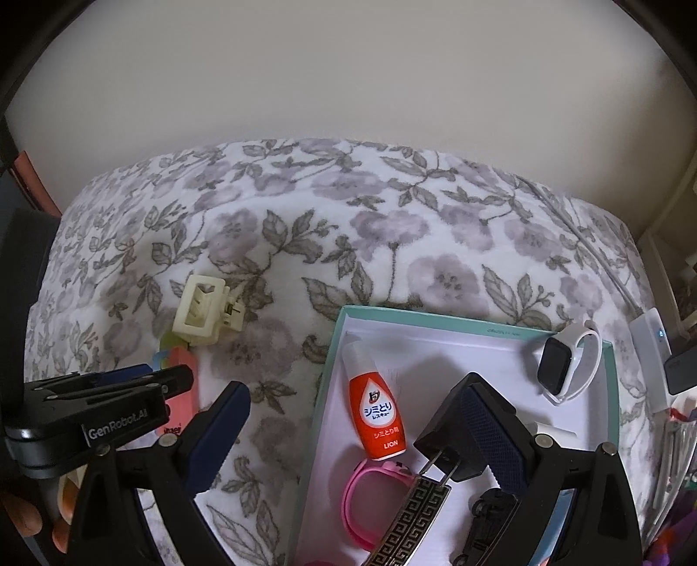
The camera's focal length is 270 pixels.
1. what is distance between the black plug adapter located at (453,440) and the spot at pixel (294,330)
Approximately 132 millimetres
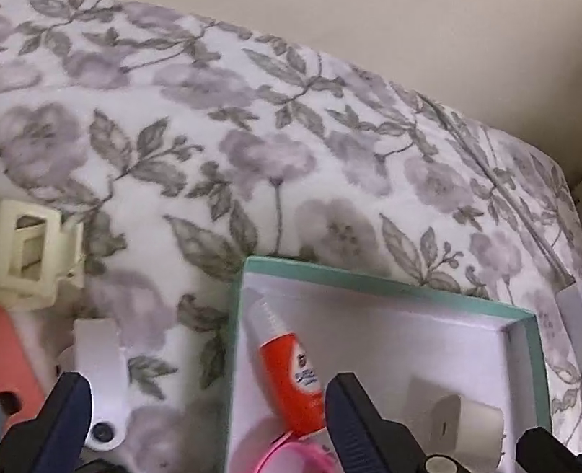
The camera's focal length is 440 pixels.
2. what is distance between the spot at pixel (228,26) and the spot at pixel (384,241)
Approximately 242 millimetres
